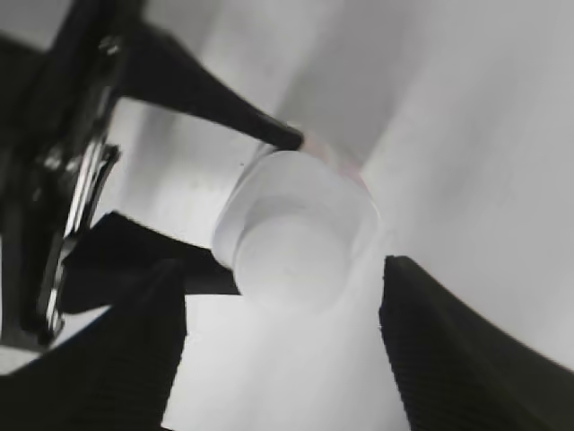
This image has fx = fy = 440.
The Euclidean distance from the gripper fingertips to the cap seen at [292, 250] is 0.9 inches.
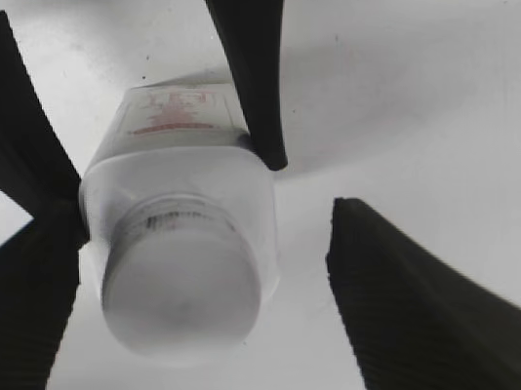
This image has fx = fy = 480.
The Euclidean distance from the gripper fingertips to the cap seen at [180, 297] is 0.6 inches.
